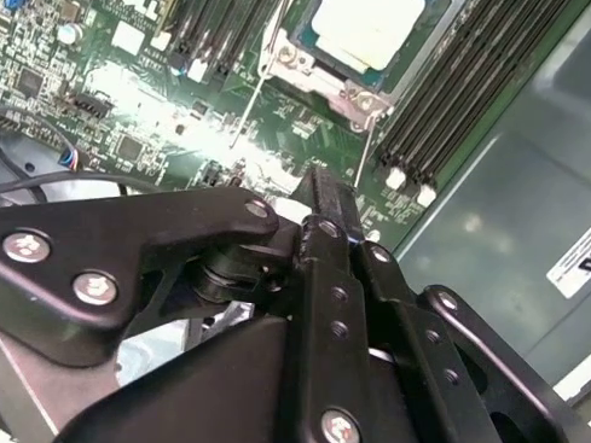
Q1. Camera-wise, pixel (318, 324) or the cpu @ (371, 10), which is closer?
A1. pixel (318, 324)

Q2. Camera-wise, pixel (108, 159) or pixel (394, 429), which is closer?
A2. pixel (394, 429)

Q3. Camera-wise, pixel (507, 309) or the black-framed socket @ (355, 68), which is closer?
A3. pixel (507, 309)

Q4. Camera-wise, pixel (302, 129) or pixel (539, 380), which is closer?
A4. pixel (539, 380)

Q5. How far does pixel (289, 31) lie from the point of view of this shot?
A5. 235 millimetres

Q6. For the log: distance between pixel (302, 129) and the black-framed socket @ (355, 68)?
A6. 43 millimetres

